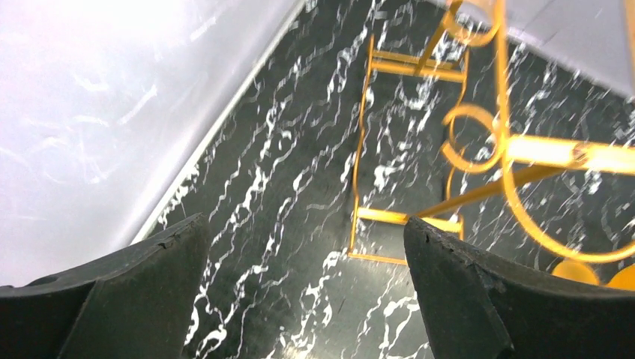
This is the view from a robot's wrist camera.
The spot at (170, 94) is more remote from the camera than the spot at (418, 251) by 27.1 centimetres.
The spot at (627, 186) is at a depth of 52.8 centimetres.
Relative to the camera, the spot at (261, 341) sits at a depth of 43.5 centimetres.
The vector from the spot at (261, 341) to the spot at (170, 94) has a length of 34.5 centimetres.
The photo places the spot at (241, 278) at a depth of 45.3 centimetres.
The spot at (369, 344) is at a depth of 44.3 centimetres.
The estimated depth of the spot at (504, 219) from the camera is 50.0 centimetres.
The straight-line distance between the spot at (241, 278) and the spot at (627, 186) is 62.6 centimetres.
